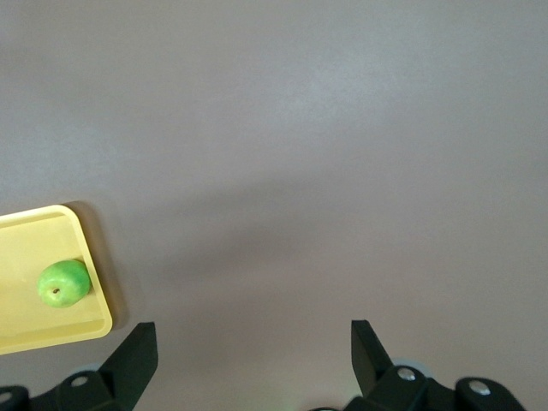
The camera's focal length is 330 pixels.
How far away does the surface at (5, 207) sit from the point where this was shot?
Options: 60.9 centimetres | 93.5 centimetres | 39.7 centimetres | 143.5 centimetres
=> 60.9 centimetres
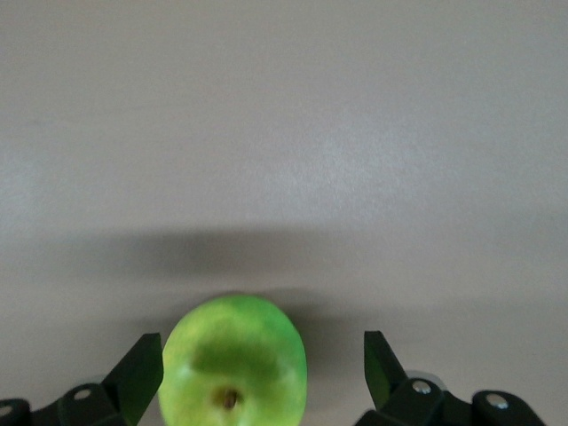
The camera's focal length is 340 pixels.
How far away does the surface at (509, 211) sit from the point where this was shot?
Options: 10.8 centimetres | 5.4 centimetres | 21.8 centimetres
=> 21.8 centimetres
